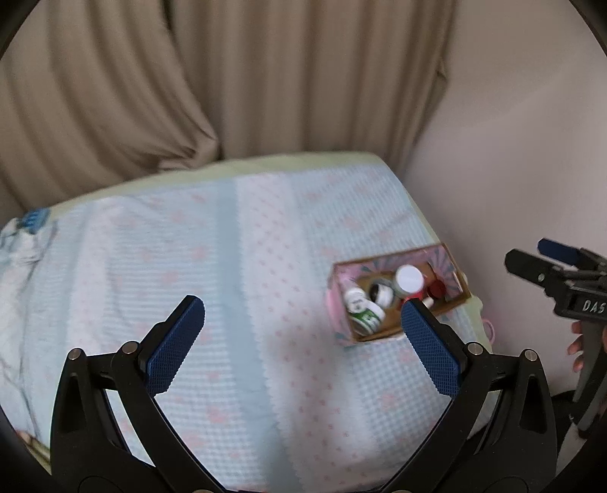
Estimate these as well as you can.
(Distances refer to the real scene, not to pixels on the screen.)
The distance from point (261, 191) to point (422, 288) is 58 cm.
From the camera's viewpoint, the closer of point (326, 107) and point (235, 107) is point (235, 107).
The direct distance between point (326, 107) and point (426, 255) works out to 58 cm.
The distance from point (207, 353) to point (128, 307) is 27 cm.
The camera sees point (207, 353) at a depth of 47 cm.
From the viewpoint of this photo, point (422, 288) is 54 cm away.
Seen from the camera, point (426, 255) lies at a depth of 56 cm.
